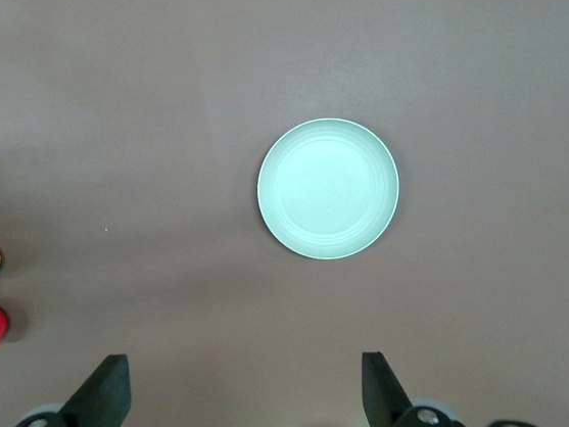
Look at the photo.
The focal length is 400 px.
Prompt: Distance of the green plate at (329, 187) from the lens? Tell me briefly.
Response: 0.648 m.

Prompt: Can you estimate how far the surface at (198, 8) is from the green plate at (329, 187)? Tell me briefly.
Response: approx 0.345 m

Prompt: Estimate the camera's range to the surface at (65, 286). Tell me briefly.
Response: The depth is 0.670 m.

